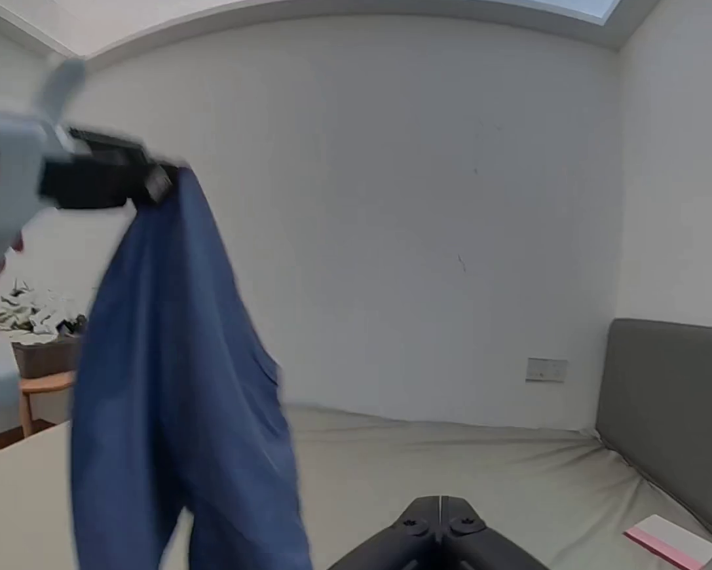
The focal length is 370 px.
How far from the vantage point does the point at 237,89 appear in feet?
5.45

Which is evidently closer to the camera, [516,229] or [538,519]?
[538,519]

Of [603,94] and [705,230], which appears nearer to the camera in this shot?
[705,230]

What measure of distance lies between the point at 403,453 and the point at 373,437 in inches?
5.96

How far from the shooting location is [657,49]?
98.3cm

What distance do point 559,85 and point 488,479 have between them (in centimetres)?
165.2

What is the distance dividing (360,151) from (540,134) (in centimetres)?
76.4

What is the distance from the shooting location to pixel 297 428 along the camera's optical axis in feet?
4.11

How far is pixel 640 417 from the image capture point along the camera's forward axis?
35.74 inches

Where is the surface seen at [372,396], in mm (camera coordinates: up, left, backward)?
(-445, -58, -1454)

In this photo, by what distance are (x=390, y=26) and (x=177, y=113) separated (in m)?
1.12

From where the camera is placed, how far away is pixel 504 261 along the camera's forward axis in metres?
1.39

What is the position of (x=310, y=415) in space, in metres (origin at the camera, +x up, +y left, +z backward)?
(-0.498, 0.193, -1.396)

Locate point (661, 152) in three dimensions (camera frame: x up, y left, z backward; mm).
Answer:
(551, -1077, -1005)

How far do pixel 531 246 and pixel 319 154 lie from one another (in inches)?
37.91

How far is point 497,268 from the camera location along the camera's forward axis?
138.9 centimetres

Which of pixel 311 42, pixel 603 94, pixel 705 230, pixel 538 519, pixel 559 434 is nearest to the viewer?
pixel 538 519

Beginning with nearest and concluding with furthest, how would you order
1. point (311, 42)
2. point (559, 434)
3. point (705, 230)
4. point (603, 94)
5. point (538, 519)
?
point (538, 519)
point (705, 230)
point (559, 434)
point (603, 94)
point (311, 42)

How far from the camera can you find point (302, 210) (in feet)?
5.09

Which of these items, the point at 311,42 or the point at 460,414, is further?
the point at 311,42

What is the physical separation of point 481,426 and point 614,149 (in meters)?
1.36

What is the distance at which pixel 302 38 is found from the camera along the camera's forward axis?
161.8 cm

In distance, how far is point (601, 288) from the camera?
4.265 ft
